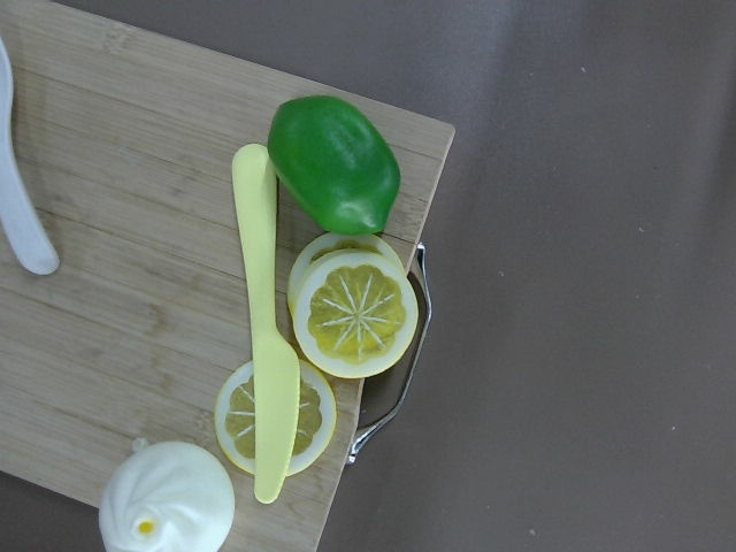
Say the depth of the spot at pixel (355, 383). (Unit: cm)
approx. 26.2 cm

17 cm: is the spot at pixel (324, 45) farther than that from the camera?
yes

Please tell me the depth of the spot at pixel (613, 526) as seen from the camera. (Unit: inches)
approx. 10.4 in

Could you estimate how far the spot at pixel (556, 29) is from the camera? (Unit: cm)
approx. 28.8 cm

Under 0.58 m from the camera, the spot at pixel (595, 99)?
yes

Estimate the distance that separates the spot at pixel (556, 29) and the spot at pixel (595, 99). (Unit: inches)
approx. 1.7 in

